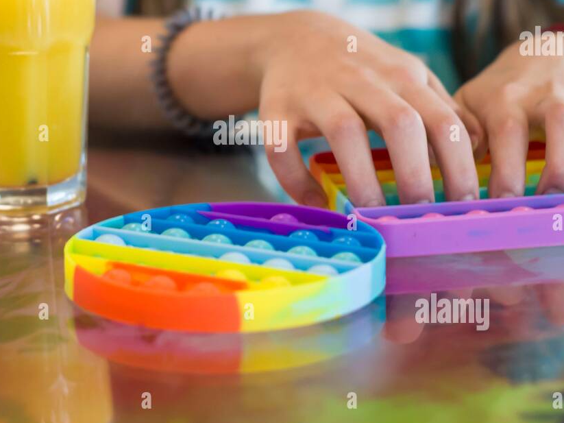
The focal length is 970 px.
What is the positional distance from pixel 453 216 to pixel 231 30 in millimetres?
336

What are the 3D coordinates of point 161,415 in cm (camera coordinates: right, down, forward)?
(-5, 8, 39)

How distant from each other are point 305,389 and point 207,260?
106 millimetres

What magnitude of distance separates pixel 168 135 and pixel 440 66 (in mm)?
402

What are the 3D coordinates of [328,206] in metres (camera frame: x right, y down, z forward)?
(0.03, 0.00, 0.65)

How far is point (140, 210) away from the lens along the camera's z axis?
0.63 meters

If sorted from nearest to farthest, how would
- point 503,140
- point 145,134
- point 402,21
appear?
1. point 503,140
2. point 145,134
3. point 402,21

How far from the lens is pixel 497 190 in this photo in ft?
2.01

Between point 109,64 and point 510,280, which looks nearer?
point 510,280

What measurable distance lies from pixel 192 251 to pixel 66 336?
85 millimetres

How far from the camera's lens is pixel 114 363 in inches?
17.2

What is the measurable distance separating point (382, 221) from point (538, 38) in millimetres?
312

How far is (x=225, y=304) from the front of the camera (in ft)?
1.50

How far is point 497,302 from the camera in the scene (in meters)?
0.51

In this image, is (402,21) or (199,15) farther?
(402,21)

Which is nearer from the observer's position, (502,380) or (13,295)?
(502,380)

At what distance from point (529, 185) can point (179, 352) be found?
1.01 feet

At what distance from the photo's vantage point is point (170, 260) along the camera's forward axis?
0.50m

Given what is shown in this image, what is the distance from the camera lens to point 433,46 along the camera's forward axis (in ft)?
3.79

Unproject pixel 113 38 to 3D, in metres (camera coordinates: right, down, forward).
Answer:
(-0.17, -0.17, 0.94)

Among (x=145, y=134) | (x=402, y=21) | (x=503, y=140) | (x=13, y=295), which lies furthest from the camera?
(x=402, y=21)

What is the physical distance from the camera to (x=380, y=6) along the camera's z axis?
1.14m

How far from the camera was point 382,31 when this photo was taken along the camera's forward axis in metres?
1.14
